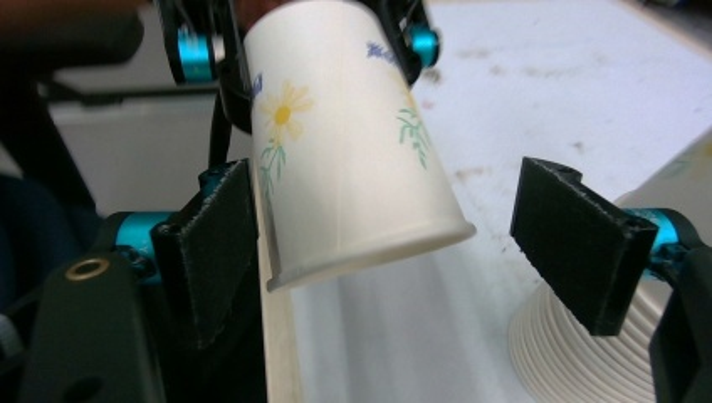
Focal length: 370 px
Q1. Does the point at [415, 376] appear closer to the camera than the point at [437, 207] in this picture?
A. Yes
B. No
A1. B

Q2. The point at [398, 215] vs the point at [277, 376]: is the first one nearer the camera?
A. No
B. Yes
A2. B

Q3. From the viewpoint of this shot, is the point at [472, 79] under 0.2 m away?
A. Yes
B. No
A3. B

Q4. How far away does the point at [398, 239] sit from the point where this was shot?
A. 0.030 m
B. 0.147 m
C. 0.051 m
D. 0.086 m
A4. D

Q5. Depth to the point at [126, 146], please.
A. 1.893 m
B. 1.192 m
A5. B

